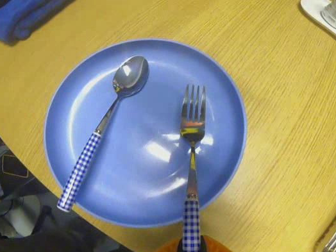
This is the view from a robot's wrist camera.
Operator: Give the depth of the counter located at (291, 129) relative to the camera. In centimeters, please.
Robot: 21.4cm
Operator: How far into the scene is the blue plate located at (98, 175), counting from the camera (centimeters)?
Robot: 19.6cm
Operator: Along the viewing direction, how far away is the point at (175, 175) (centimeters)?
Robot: 19.8cm
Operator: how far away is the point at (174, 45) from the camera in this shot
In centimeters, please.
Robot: 21.7cm
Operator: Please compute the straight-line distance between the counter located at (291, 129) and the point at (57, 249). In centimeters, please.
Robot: 49.5cm
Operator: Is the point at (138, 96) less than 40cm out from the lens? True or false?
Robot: True
